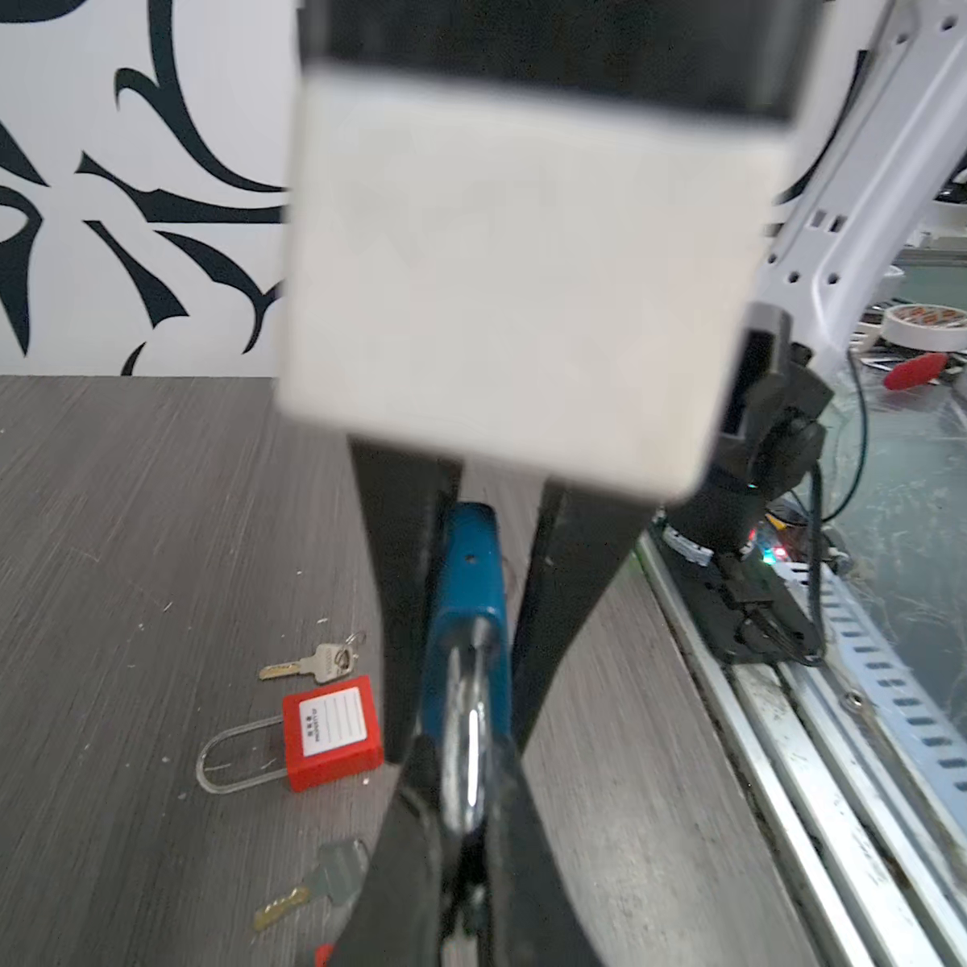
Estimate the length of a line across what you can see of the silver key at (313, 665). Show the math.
Actual span ≈ 5.2 cm
Endpoints: (266, 680), (356, 653)
Span in pixels = √((356 - 266)² + (680 - 653)²) = 94 px
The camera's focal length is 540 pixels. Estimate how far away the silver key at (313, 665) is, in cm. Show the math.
Distance = focal length × actual span / span in pixels = 540 × 5.2 / 94 = 29.9 cm
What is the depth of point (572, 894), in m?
0.24
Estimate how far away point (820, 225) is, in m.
0.30
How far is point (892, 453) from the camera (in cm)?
51.1
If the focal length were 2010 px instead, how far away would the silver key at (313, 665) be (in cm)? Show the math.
Distance = focal length × actual span / span in pixels = 2010 × 5.2 / 94 = 111.2 cm
